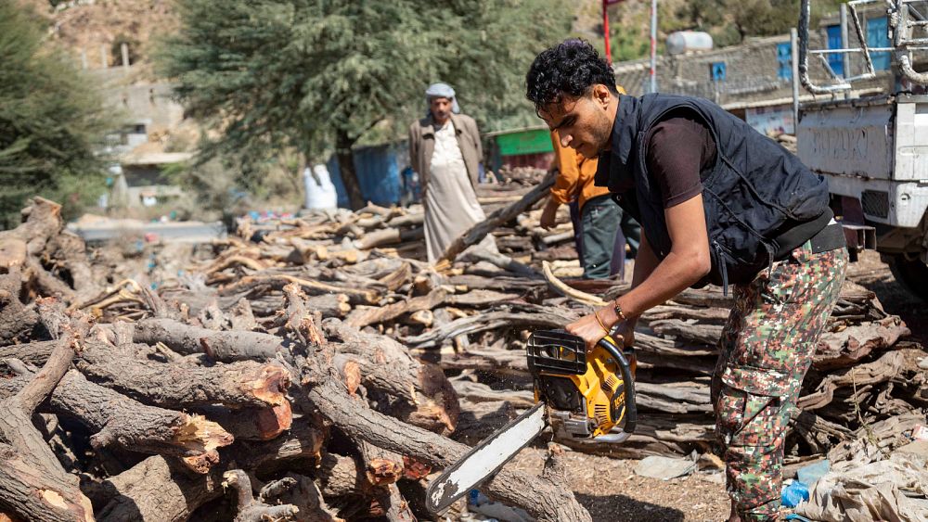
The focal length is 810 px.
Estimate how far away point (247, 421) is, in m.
3.42
